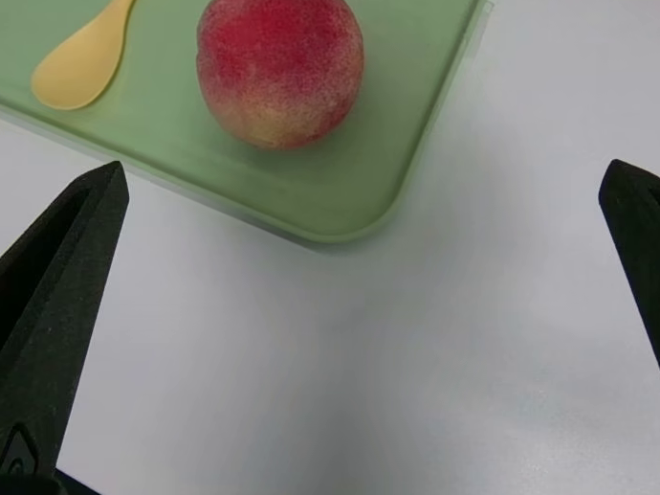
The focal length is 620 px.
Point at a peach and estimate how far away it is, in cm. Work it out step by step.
Position in the image: (279, 37)
Opposite edges: (197, 58), (363, 58)
Apparent size = 363 - 197 = 166 px
Physical size: about 6.8 cm
Distance = focal length * physical size / apparent size = 620 * 6.8 / 166 = 25.4 cm
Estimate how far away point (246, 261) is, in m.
0.293
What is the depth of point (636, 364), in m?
0.253
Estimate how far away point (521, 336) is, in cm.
26.3
